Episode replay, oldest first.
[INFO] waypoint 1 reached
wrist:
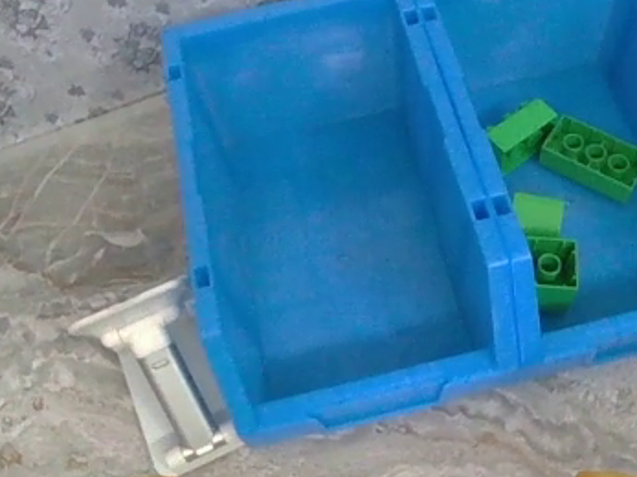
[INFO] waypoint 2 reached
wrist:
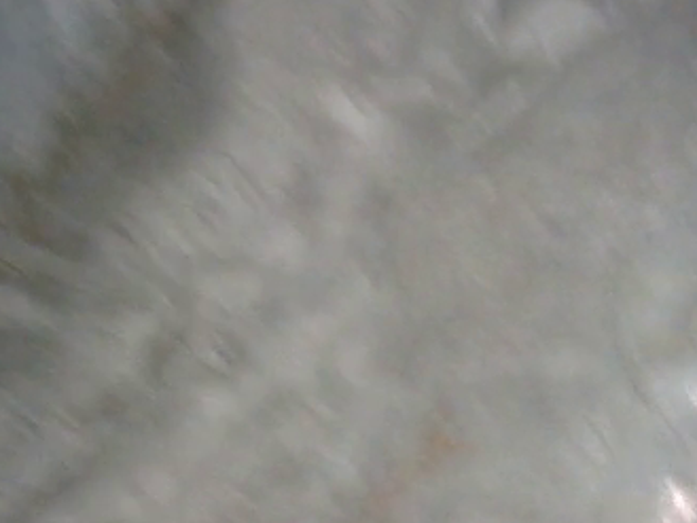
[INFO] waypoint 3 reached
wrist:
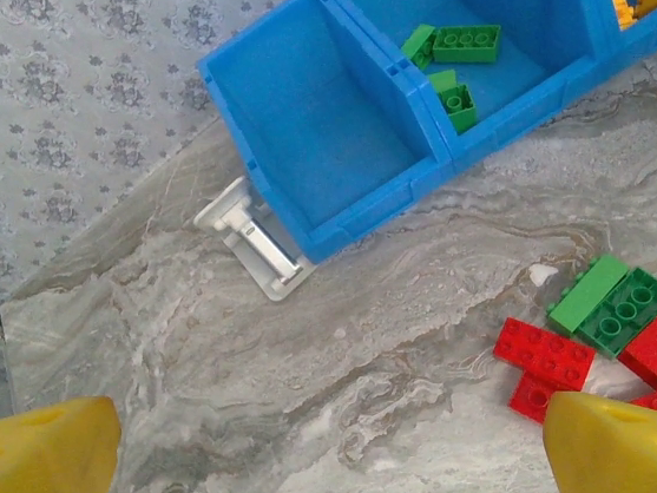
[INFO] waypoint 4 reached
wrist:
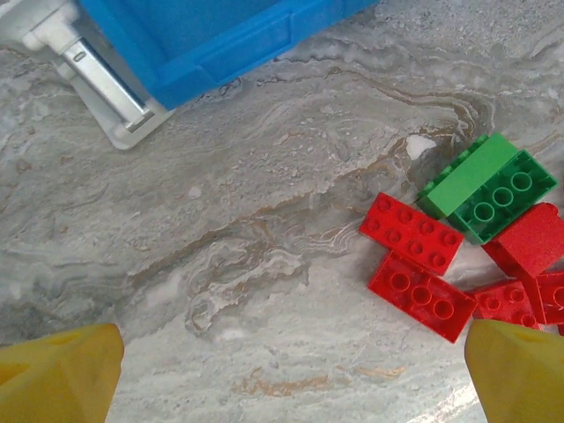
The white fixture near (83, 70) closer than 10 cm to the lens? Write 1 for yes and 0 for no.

0

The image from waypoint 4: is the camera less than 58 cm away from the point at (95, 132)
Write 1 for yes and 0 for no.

1

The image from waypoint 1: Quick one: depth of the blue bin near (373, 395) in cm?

38

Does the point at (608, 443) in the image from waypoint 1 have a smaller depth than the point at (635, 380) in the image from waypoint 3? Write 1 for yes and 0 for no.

0

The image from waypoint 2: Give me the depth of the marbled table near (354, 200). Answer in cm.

24

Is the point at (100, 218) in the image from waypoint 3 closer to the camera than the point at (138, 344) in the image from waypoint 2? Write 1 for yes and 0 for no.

0

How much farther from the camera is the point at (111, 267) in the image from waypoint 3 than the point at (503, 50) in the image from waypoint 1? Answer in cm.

8

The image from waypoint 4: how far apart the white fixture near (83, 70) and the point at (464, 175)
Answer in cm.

28

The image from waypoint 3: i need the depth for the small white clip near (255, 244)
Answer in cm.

43

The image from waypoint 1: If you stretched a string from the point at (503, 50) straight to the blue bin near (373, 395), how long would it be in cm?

26

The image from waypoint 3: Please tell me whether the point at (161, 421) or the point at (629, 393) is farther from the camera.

point at (161, 421)

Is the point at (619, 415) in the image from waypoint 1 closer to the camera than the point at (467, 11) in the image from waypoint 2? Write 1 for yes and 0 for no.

0

